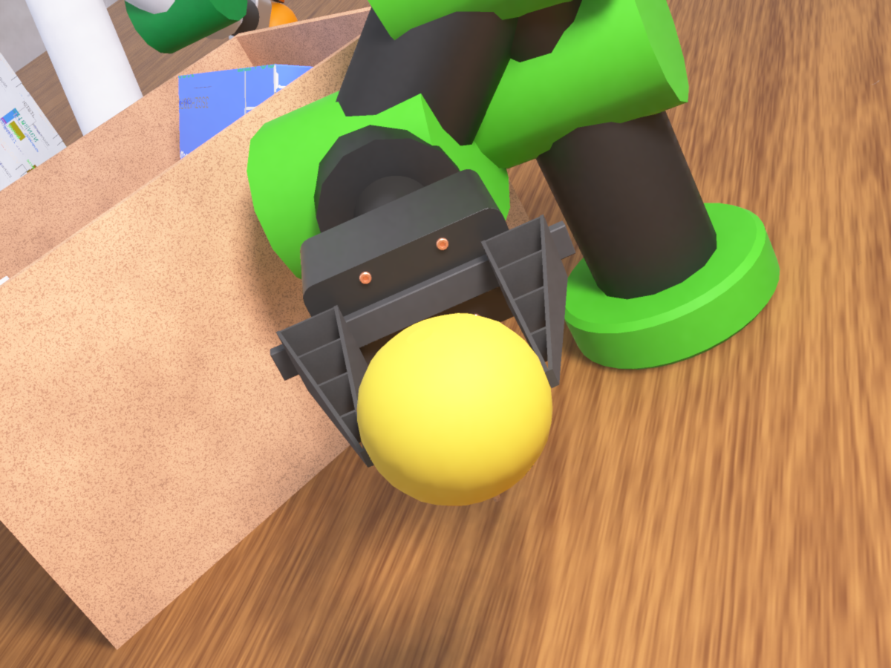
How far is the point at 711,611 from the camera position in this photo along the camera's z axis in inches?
18.43

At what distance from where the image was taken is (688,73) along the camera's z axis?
995 millimetres

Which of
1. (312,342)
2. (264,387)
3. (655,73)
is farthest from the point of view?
(264,387)

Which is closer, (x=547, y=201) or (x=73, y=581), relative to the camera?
(x=73, y=581)

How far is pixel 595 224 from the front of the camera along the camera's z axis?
62.0 cm

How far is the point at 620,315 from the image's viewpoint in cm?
63.3

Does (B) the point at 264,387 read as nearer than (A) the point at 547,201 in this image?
Yes

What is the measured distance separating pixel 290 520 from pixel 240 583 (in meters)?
0.05

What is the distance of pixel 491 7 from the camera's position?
1.713 feet

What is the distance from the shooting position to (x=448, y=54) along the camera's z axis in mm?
533

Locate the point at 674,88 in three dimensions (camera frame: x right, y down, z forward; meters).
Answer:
(0.120, -0.129, 0.566)

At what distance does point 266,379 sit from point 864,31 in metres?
0.57

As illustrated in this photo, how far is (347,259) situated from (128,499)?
11.33 inches

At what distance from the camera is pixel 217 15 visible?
43.95 inches

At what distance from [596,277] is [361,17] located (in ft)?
0.87

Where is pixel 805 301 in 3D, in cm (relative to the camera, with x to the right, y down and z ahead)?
(20.7, -1.9, 62.0)

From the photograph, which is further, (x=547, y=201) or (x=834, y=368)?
(x=547, y=201)

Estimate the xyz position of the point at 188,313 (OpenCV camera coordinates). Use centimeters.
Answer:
(-15.6, -1.2, 65.5)

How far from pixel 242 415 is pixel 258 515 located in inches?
2.72

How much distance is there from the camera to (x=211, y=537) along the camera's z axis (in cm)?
68.5

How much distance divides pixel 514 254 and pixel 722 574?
176mm

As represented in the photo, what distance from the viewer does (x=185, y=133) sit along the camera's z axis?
83.7 cm

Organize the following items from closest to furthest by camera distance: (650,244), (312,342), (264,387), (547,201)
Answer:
1. (312,342)
2. (650,244)
3. (264,387)
4. (547,201)
